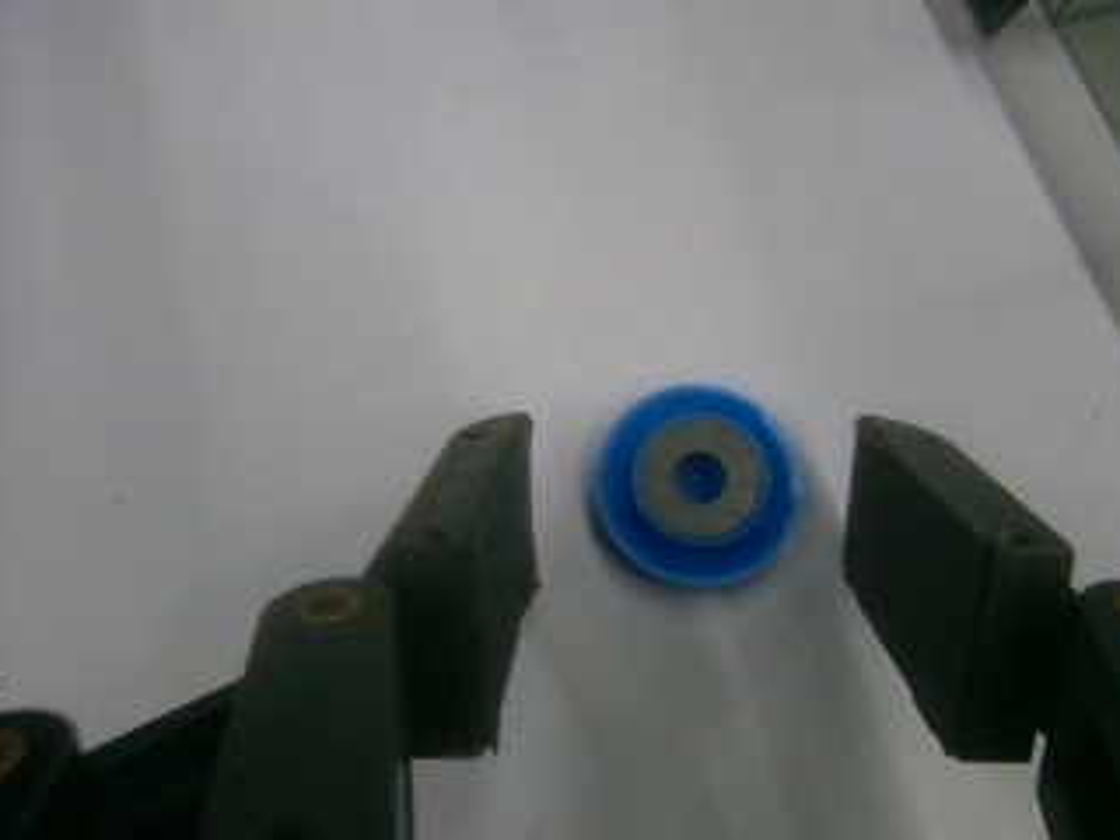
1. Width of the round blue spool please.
About 3.0 centimetres across.
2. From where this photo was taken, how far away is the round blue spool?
I'd say 10.9 centimetres.
